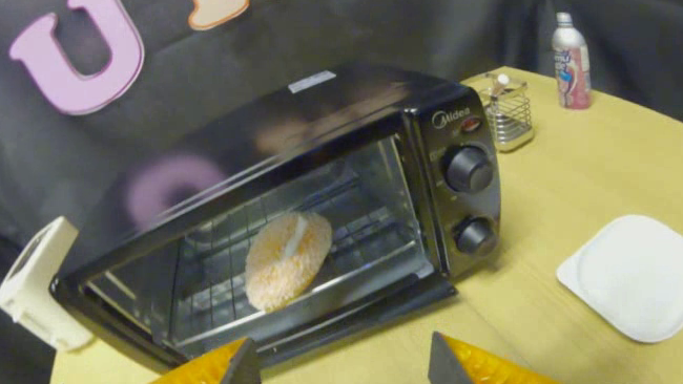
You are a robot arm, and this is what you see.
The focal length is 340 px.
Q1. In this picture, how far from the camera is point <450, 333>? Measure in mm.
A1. 246

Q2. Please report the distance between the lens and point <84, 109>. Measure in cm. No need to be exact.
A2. 58

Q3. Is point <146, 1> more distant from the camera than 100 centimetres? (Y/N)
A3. N

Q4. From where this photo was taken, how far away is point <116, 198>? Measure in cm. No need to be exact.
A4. 28

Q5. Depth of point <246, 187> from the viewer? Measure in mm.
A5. 198

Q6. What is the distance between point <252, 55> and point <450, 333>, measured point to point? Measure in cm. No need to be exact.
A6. 65

